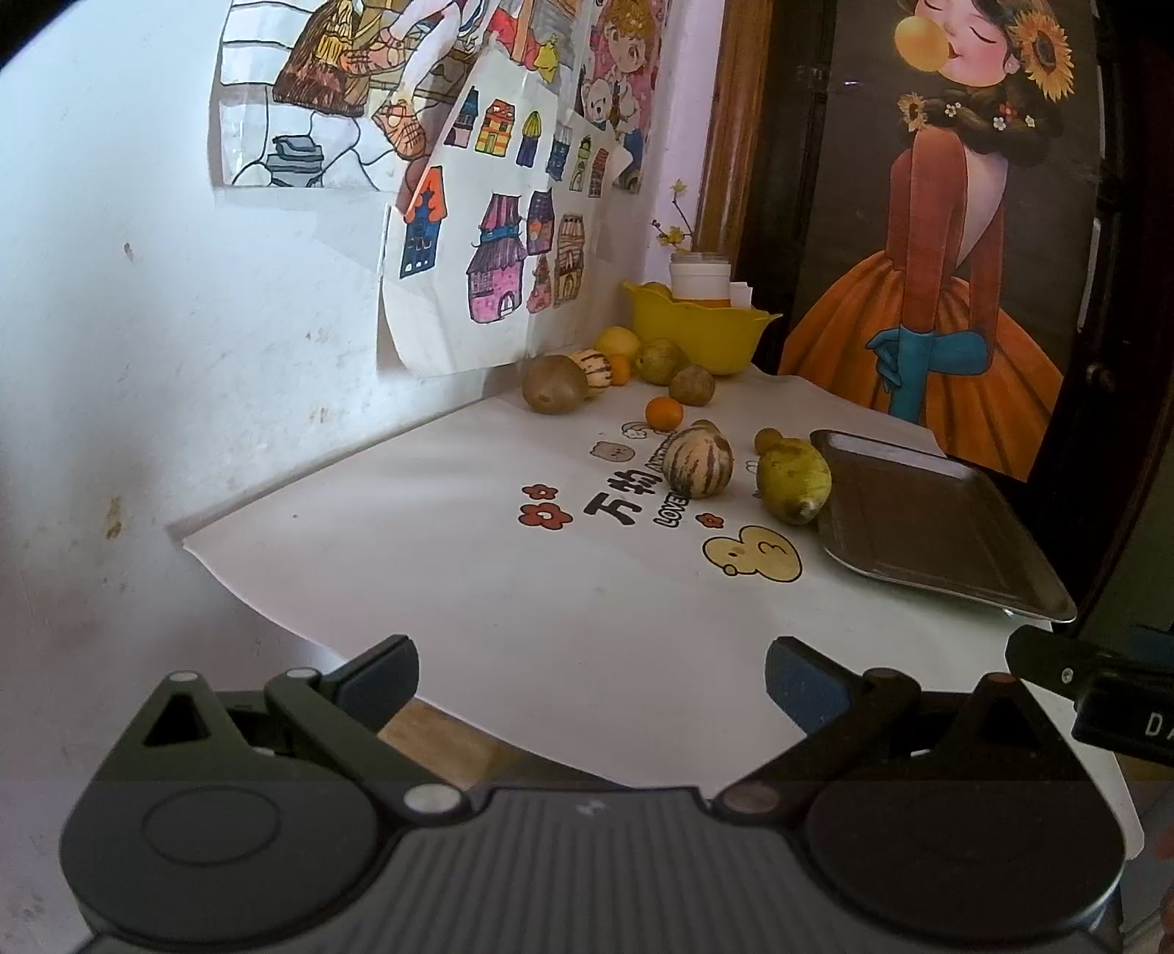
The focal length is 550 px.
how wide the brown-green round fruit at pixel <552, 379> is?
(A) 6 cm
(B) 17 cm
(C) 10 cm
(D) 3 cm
A
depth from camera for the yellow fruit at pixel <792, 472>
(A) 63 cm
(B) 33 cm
B
